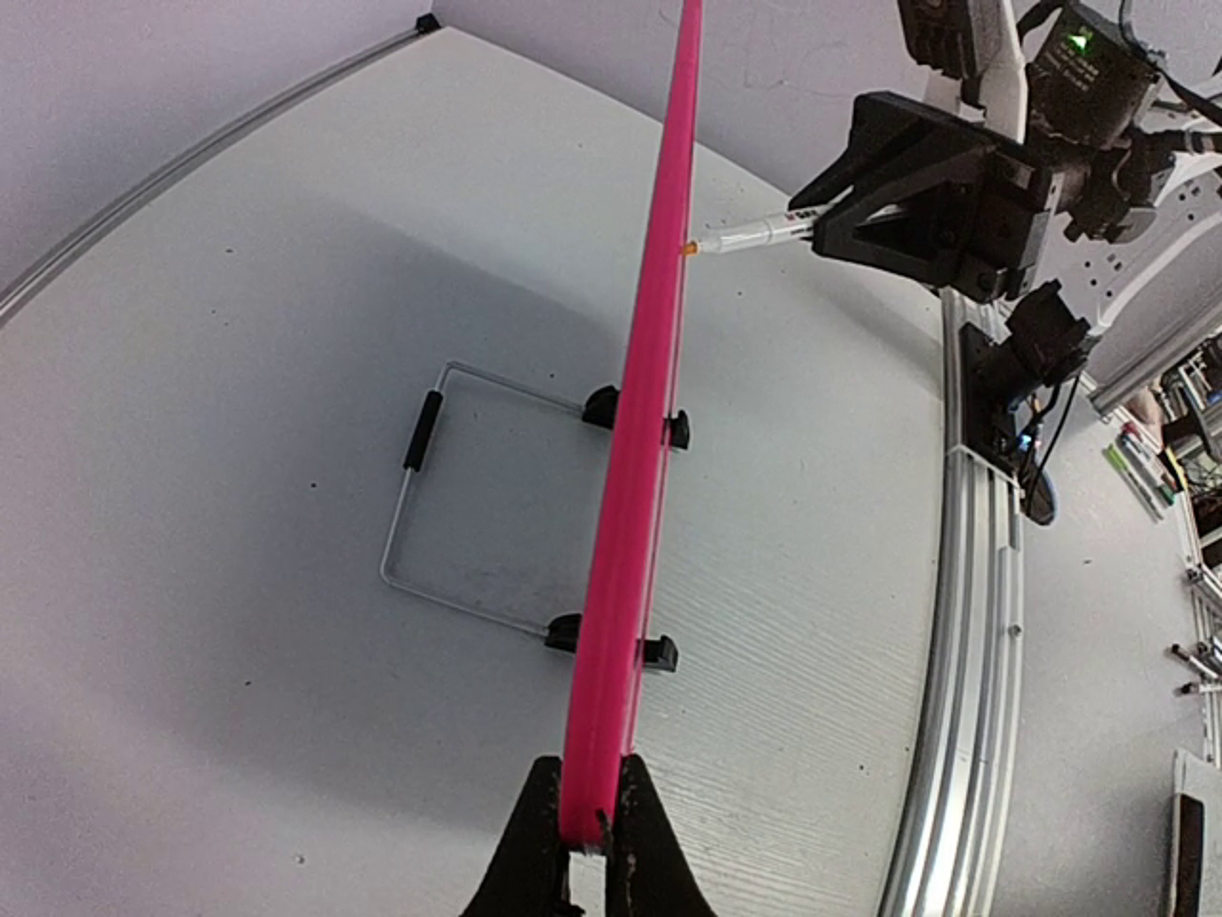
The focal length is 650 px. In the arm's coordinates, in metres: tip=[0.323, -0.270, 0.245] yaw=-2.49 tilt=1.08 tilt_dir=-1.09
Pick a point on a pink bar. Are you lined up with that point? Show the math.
Pink bar: pixel (617, 597)
Where the gripper would land, going straight down: (446, 814)
Error right in the picture ~ -0.010 m (measured parallel to the ground, though from here the point appears right of the landing spot)
Error up in the picture ~ 0.016 m
Picture right, in the arm's axes = (cos(yaw), sin(yaw)) = (cos(-2.49), sin(-2.49)) = (-0.795, -0.606)
Picture up, in the arm's axes = (-sin(yaw), cos(yaw)) = (0.606, -0.795)
Move = error right * picture right + error up * picture up = -0.010 * (-0.795, -0.606) + 0.016 * (0.606, -0.795) = (0.018, -0.007) m
Goal = tip + move = (0.323, -0.270) + (0.018, -0.007) = (0.341, -0.277) m
Distance to move = sqrt(0.018**2 + (-0.007)**2) = 0.019 m
Lined up (within 0.02 m)? 0.019 < 0.02, so yes
